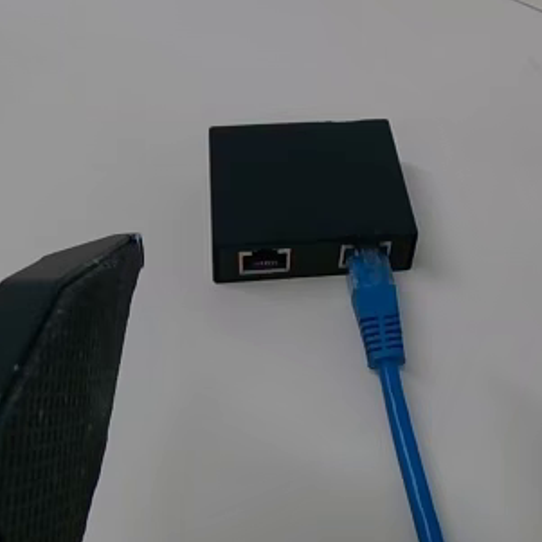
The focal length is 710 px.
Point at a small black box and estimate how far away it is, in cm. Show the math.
Pixel: (303, 191)
Edges: (211, 205), (407, 195)
Apparent size = √((407 - 211)² + (205 - 195)²) = 196 px
Real size ≈ 5.6 cm
Depth = focal length × real size / apparent size = 710 × 5.6 / 196 = 20.3 cm
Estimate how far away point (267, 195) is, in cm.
20.1
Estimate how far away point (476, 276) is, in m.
0.207
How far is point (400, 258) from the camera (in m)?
0.202
